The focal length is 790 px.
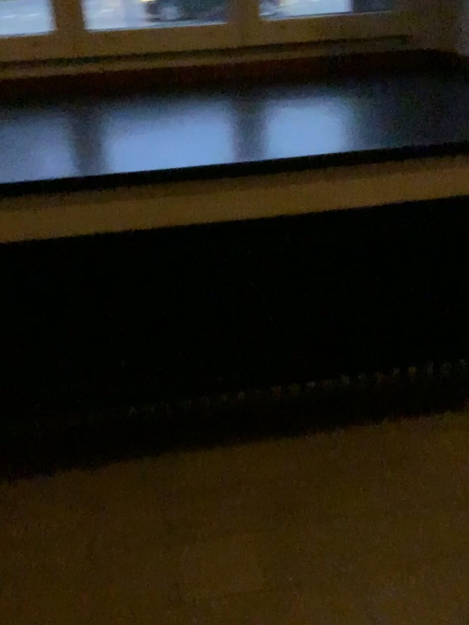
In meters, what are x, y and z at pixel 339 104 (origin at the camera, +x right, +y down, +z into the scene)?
(0.36, -0.71, 2.73)

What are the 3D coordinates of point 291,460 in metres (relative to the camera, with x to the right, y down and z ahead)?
(0.16, 0.43, 2.26)

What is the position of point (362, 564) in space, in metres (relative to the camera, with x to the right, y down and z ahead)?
(0.30, 0.60, 1.85)

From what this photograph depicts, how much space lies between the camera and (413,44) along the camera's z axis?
268cm

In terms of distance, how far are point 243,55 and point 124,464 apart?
136 cm

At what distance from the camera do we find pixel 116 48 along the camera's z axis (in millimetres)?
2550

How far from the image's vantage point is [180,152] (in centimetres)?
209

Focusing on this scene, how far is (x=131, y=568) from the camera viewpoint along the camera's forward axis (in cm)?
189

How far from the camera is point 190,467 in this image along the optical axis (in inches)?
88.7

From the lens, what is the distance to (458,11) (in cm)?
255

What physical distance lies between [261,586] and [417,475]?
0.59 metres

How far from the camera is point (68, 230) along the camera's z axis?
1.76 metres

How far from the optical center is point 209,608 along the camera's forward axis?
176cm

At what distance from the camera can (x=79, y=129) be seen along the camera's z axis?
239cm
